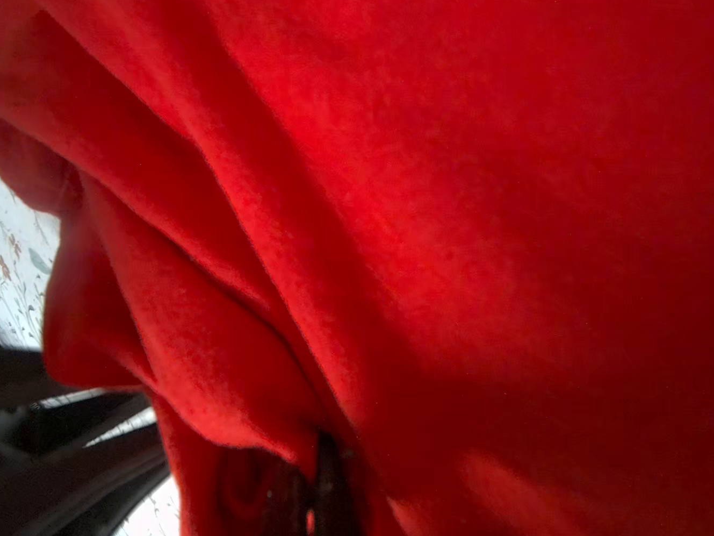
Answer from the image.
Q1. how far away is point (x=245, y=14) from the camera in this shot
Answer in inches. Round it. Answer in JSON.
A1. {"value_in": 2}

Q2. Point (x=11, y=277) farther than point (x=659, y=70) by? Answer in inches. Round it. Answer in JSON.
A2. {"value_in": 7}

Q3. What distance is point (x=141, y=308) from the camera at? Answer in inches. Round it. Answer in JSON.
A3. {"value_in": 3}

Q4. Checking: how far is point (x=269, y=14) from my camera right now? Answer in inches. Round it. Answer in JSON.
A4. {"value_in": 2}

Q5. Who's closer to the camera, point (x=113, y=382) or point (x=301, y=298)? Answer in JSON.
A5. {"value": "point (x=301, y=298)"}

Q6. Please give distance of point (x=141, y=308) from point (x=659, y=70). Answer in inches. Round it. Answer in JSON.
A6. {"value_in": 4}

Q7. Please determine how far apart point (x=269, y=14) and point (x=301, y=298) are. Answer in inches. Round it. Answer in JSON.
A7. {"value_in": 2}

